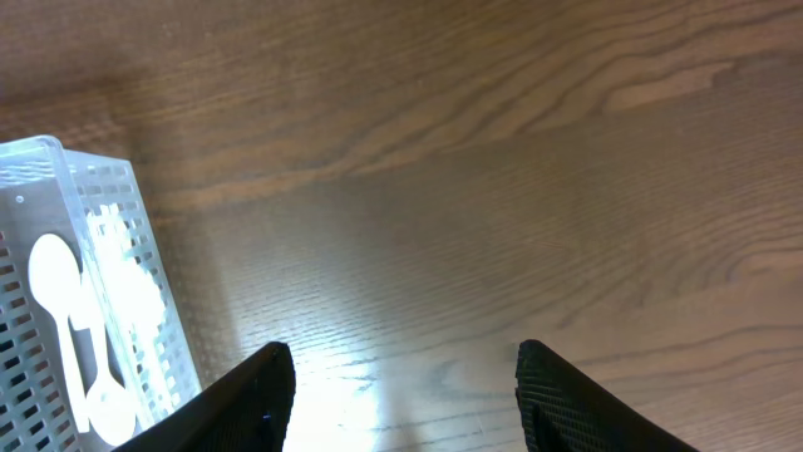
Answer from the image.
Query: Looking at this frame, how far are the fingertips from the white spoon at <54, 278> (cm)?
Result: 36.0cm.
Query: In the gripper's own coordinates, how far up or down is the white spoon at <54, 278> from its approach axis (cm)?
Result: Down: 10.4cm.
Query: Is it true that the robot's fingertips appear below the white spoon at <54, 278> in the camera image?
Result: Yes.
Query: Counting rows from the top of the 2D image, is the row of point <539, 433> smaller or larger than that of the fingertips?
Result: Larger.
